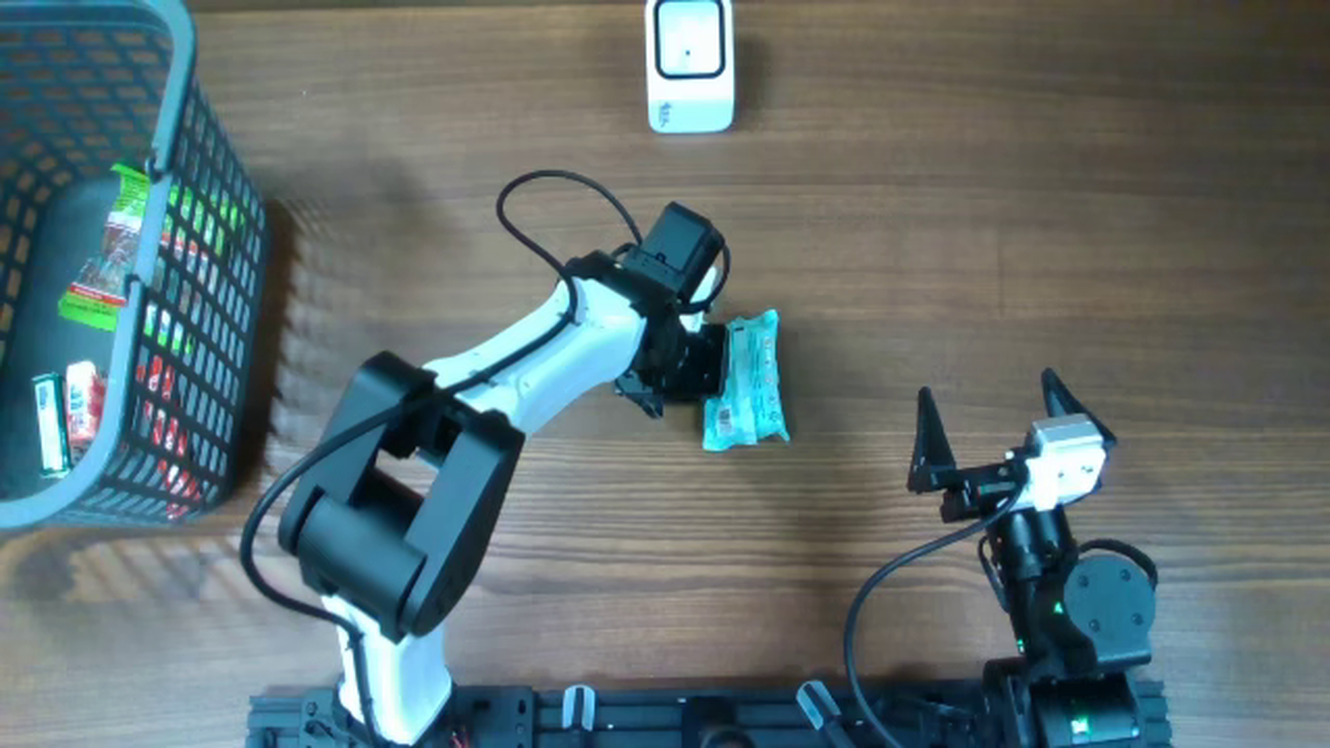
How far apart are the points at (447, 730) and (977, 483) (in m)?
0.429
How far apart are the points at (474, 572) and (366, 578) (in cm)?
6.4
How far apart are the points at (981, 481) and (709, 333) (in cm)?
26.0
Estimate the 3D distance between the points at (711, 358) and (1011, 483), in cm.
26.3
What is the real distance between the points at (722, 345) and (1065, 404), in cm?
27.5
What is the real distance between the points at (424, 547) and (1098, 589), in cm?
41.0
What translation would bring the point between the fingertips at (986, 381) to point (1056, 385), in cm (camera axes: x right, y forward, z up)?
4.8, -1.7, -0.3
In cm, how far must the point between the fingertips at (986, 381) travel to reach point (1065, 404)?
5.9
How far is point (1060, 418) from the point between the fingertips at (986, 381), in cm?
6.5
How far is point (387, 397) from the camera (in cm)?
47.6
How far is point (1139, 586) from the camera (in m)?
0.591
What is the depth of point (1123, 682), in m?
0.649
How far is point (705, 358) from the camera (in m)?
0.814
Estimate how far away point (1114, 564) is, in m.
0.596
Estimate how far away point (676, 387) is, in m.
0.813
